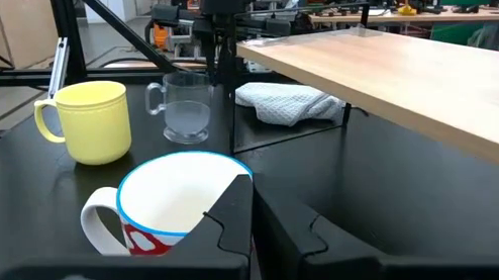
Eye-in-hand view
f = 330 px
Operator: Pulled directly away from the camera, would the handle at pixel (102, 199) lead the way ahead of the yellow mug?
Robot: No.
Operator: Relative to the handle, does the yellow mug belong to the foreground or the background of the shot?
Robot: The background.
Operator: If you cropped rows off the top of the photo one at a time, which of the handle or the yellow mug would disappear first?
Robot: The yellow mug.
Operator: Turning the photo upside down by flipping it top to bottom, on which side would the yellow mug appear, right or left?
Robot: Left.
